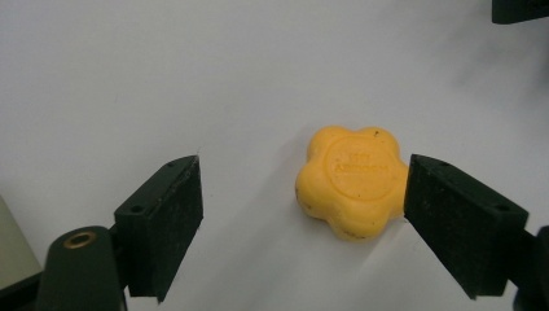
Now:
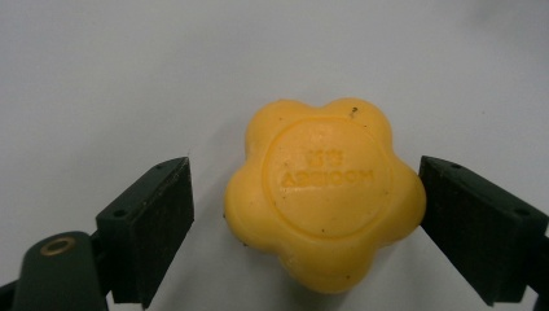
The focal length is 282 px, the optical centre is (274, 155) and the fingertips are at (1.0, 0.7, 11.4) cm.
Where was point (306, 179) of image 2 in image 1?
[349, 168]
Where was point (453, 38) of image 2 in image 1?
[444, 91]
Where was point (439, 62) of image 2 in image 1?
[433, 108]
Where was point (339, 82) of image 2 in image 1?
[365, 119]
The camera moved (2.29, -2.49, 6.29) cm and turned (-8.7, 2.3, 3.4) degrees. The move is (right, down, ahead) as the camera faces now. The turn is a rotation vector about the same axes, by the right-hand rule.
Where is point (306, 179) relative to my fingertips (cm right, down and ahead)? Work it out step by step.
In image 1: (349, 168)
Lens distortion: small
Without the rotation = (349, 168) rotated by (8.7, -2.3, -3.4) degrees = (337, 121)
Disparity in y = 121 - 179 = -58 px
Pixels from centre = 121 - 155 = -34 px
Depth = (focal length * move down - pixels from centre * move ahead) / disparity = (282 * (-2.49) - (-34) * 6.29) / (-58) = (-702.18 - (-213.86)) / (-58) = -488.32 / (-58) = 8.4 cm
Right of the camera = (x - centre x) * depth / focal length = (306 - 274) * 8.4 / 282 = 1.0 cm
Down from the camera = (y - centre y) * depth / focal length = (179 - 155) * 8.4 / 282 = 0.7 cm
From the fingertips = (right, down, depth) - fingertips = (1.0, 0.7, 8.4) - (1.0, 0.7, 11.4) = (0.0, 0.0, -3.0) cm
Would the fingertips close on that exact spot? maybe
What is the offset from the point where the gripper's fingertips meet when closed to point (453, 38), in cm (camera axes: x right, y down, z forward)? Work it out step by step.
In image 1: (444, 91)
Lens distortion: small
Without the rotation = (444, 91) rotated by (8.7, -2.3, -3.4) degrees = (431, 36)
Disparity in x = 431 - 453 = -22 px
Pixels from centre = 431 - 274 = 157 px
Depth = (focal length * move right - pixels from centre * move ahead) / disparity = (282 * 2.29 - 157 * 6.29) / (-22) = (645.78 - 987.53) / (-22) = -341.75 / (-22) = 15.5 cm
Right of the camera ≈ 10.0 cm
Down from the camera ≈ -6.5 cm
From the fingertips = (right, down, depth) - fingertips = (10.0, -6.5, 15.5) - (1.0, 0.7, 11.4) = (9.0, -7.2, 4.1) cm
Would the fingertips close on that exact spot? no
